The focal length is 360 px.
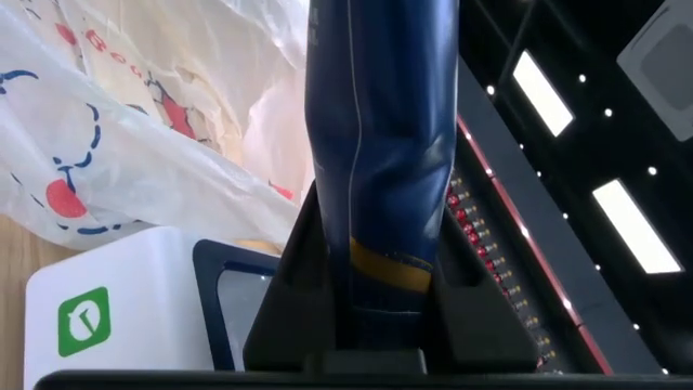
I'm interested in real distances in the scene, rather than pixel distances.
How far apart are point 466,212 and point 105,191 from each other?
2.169 metres

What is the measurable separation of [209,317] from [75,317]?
40 millimetres

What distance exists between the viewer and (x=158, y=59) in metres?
0.316

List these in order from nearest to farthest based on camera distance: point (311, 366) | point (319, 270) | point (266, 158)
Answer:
point (311, 366) → point (319, 270) → point (266, 158)

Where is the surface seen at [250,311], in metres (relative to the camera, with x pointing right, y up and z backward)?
(-0.039, -0.047, -0.147)

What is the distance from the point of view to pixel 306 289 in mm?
79

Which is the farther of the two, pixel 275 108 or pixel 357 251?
pixel 275 108

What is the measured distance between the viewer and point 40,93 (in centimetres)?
10.6

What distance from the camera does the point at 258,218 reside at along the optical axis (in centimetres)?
15.9

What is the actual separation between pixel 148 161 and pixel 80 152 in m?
0.020

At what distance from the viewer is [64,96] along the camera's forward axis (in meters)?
0.109

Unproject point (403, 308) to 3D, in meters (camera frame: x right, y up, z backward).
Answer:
(0.013, -0.024, -0.077)

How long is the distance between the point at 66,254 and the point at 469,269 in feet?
0.501

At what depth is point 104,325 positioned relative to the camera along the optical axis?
0.111m

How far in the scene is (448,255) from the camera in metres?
0.089

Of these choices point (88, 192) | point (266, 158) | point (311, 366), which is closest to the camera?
point (311, 366)

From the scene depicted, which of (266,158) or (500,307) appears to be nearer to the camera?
(500,307)

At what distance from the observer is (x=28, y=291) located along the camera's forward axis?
11.8 cm

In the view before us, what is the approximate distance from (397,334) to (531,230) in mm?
2282

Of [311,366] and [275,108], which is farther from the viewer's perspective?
[275,108]

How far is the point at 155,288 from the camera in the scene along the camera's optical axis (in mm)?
116

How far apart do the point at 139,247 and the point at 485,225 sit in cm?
217.5

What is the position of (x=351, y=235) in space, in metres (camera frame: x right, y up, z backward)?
(0.001, -0.007, -0.069)
